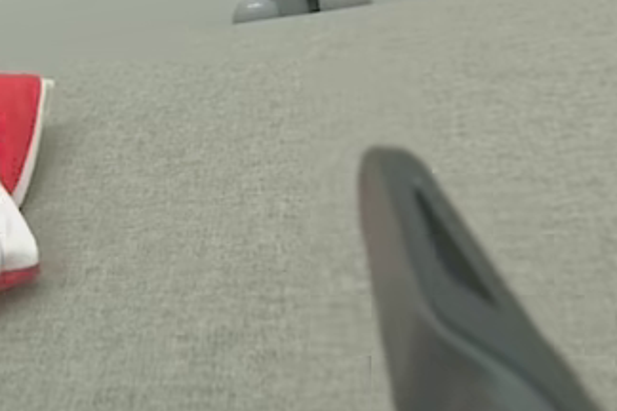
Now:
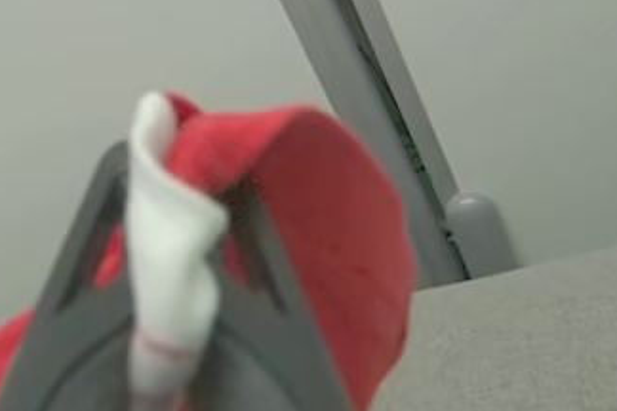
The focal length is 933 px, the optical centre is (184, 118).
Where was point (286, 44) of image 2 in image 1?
out of view
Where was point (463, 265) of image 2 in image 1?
hidden
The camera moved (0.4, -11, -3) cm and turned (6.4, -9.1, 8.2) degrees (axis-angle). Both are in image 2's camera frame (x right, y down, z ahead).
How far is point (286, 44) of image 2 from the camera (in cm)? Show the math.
In image 1: out of view, so can't triangulate
Depth ~ 70.7 cm
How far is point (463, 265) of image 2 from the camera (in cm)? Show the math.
In image 1: hidden, so can't triangulate
Depth ~ 78.8 cm
